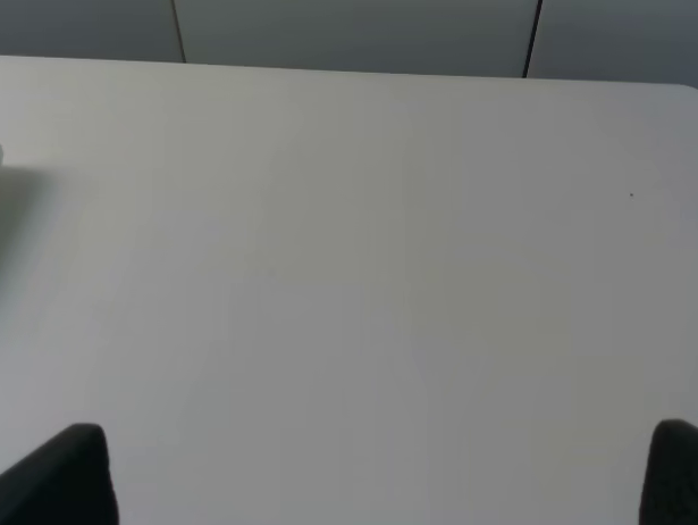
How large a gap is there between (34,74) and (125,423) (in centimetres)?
36.6

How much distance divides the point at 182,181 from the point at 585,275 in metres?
0.306

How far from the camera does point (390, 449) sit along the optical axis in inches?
15.65

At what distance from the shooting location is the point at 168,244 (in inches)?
19.38

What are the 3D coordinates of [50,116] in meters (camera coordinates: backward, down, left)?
(-0.579, -0.120, 0.246)

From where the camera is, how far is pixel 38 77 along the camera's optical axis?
0.613m

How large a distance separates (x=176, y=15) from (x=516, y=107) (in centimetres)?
35.5

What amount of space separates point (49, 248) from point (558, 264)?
357mm

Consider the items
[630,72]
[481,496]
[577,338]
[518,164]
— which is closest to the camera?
[481,496]

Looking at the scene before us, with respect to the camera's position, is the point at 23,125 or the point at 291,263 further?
the point at 23,125

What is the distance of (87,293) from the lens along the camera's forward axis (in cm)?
46.3

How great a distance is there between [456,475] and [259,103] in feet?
1.174

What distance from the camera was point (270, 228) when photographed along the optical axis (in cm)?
50.5

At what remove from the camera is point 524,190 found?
0.538m

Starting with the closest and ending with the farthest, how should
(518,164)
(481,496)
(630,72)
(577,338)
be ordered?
(481,496)
(577,338)
(518,164)
(630,72)

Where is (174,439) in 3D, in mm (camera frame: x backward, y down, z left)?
(-399, 101, 100)

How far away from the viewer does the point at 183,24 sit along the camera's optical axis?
71.3 centimetres

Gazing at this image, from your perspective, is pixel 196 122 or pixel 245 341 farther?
pixel 196 122

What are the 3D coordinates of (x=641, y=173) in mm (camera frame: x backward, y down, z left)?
(-553, -71, -233)

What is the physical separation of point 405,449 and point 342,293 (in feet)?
0.387

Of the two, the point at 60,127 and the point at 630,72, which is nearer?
the point at 60,127

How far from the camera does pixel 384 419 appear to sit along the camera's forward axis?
40.9cm

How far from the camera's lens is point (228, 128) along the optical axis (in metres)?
0.575
